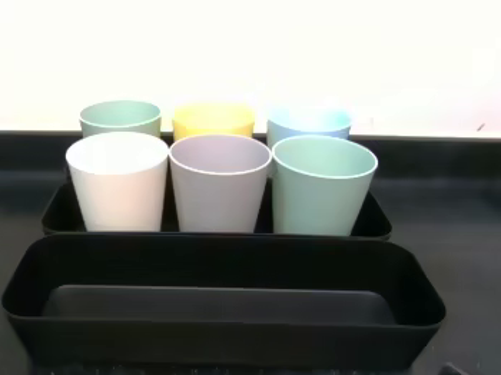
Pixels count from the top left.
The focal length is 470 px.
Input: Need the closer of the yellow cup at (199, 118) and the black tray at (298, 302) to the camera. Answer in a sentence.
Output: That's the black tray.
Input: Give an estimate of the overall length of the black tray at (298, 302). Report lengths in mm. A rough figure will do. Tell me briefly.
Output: around 267 mm
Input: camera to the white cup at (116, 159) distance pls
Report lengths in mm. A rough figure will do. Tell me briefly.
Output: Close to 378 mm.
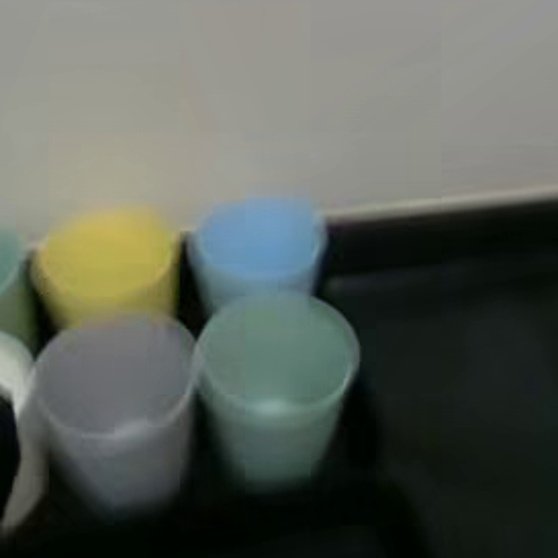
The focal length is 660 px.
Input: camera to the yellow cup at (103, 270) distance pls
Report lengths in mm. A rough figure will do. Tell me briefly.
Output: Close to 365 mm.
